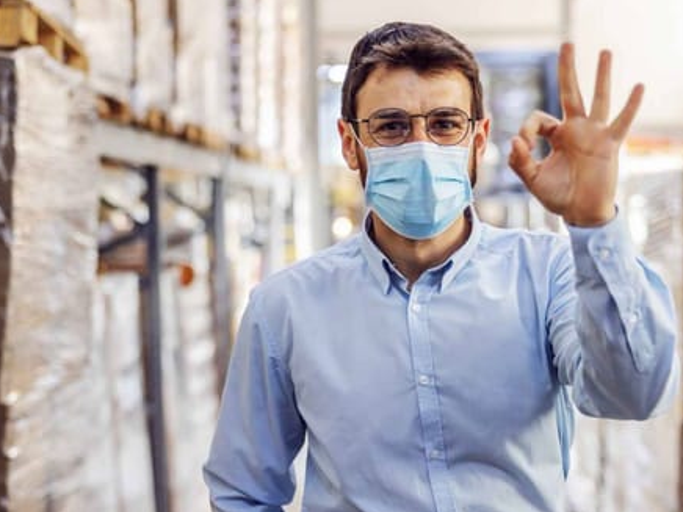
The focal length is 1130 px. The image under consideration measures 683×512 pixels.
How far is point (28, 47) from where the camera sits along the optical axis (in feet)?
10.2

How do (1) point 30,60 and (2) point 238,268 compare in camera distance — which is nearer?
(1) point 30,60

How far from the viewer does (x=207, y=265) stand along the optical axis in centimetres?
677

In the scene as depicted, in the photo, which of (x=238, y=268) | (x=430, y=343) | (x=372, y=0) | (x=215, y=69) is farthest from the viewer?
(x=372, y=0)

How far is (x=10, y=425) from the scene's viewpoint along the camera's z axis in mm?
3013

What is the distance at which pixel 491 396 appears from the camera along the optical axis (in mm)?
1762

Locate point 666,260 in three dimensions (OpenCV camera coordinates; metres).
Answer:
(1.24, 0.02, 4.27)

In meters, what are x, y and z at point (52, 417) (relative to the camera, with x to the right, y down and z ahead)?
(-0.85, 0.48, 3.36)

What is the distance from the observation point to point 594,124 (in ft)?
4.80

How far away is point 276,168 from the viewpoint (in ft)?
28.3

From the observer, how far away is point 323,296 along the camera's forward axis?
191 centimetres

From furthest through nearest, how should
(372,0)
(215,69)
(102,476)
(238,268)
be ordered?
(372,0), (238,268), (215,69), (102,476)

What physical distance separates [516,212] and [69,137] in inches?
277

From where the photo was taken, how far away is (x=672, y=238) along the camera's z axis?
415 centimetres

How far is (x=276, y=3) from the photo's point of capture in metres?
8.52

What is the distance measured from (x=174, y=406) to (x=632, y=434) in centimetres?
217

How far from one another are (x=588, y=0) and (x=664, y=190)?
8.26m

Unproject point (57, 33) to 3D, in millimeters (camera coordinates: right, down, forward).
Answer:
(-839, -657, 3372)

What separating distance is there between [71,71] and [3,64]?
0.48 metres

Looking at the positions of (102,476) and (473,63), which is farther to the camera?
(102,476)

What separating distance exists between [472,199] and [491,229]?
0.27 feet

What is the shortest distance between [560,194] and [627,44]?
12940 mm

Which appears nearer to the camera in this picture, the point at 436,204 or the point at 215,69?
the point at 436,204
